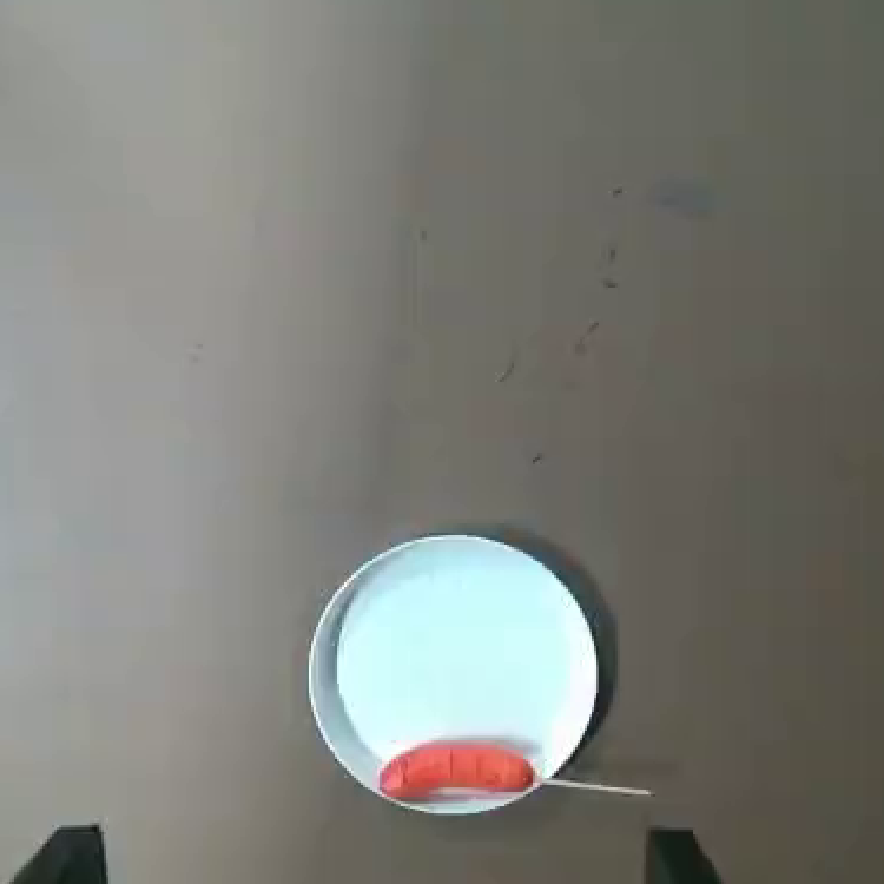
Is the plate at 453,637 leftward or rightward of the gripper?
Right.
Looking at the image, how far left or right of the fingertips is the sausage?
0.7 centimeters right.
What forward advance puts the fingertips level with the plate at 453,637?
~43.2 centimeters.
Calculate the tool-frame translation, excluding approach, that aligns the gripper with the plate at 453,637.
2.1 centimeters right; 7.3 centimeters down.
